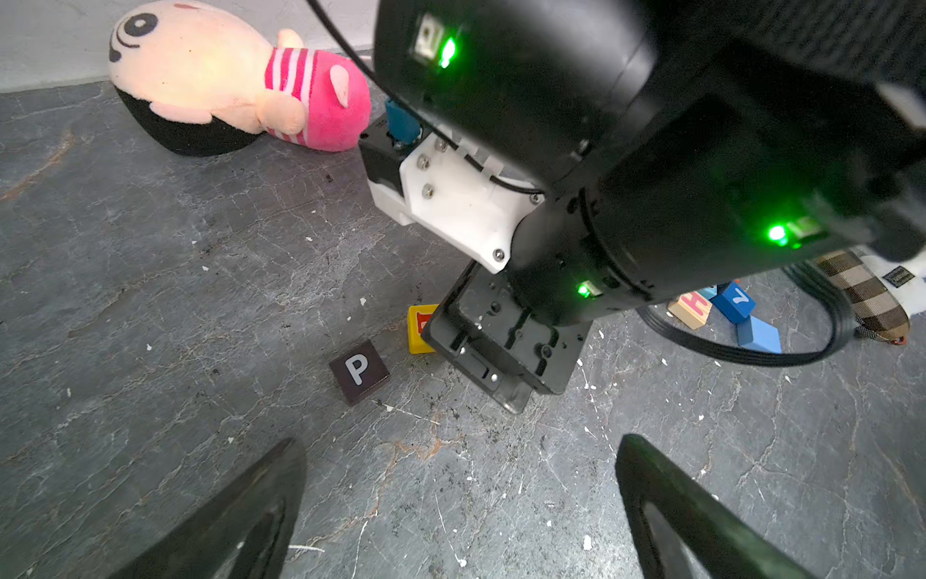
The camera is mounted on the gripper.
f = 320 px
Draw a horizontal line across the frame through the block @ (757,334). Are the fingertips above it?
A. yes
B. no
B
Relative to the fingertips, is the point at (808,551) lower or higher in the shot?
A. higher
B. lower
B
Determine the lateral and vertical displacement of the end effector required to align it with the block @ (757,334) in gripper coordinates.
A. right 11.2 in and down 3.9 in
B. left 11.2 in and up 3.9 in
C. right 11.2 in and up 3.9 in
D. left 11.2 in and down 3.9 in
A
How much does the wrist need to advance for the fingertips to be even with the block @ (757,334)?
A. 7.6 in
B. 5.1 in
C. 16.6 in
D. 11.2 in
A
